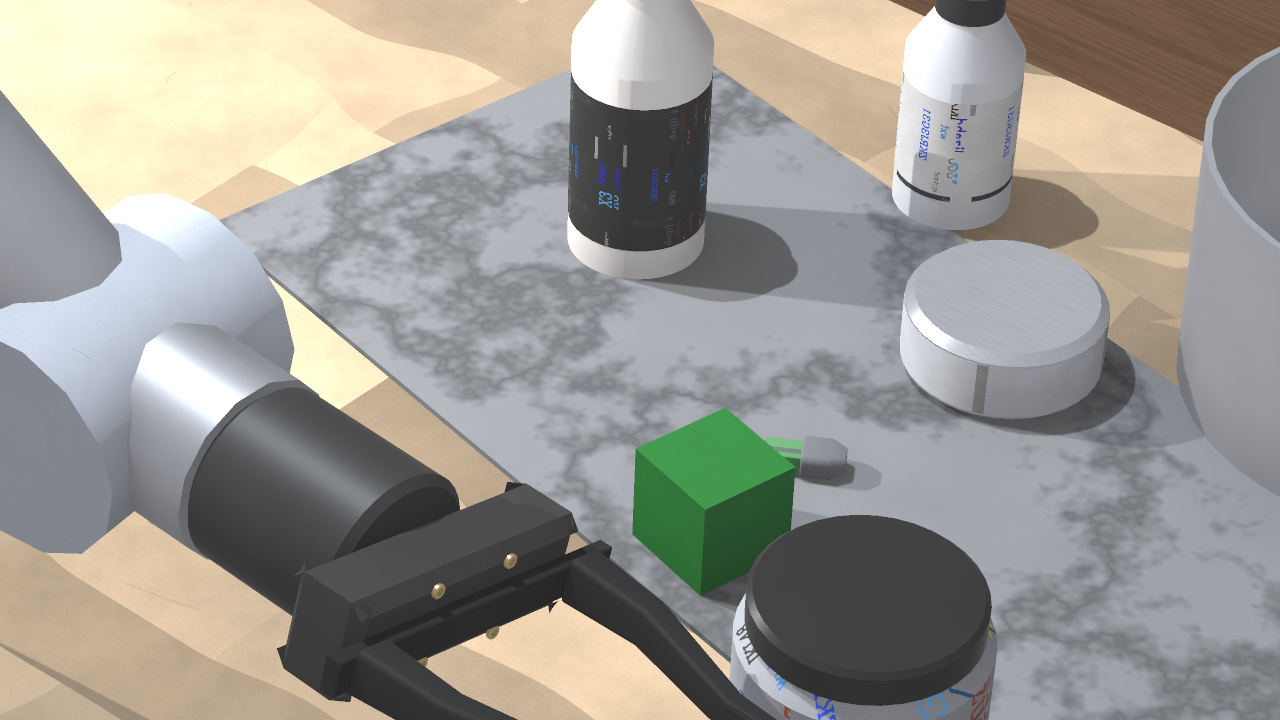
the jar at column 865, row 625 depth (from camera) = 1.18 m
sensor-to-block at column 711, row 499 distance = 1.37 m
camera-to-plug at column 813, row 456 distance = 1.45 m
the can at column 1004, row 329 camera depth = 1.48 m
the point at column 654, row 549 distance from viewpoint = 1.41 m
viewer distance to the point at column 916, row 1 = 3.48 m
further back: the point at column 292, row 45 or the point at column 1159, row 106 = the point at column 1159, row 106
